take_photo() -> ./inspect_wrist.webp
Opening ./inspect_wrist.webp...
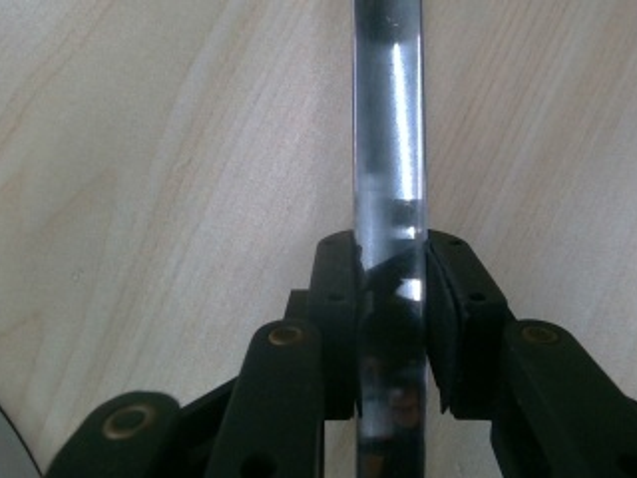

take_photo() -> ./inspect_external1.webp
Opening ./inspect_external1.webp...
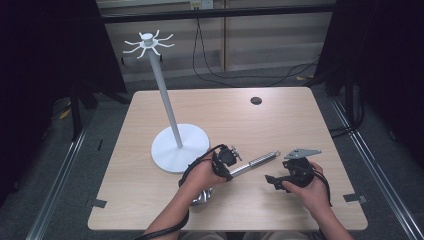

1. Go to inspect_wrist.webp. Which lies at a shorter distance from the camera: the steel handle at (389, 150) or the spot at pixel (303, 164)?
The steel handle at (389, 150).
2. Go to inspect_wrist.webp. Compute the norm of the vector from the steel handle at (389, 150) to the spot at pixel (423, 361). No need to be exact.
4cm.
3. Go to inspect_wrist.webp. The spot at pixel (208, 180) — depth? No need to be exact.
12cm.
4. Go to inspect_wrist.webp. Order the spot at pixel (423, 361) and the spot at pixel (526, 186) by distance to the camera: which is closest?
The spot at pixel (423, 361).
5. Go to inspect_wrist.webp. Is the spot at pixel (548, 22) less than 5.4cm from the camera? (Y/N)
N.
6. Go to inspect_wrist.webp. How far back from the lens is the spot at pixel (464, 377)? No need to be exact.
7cm.
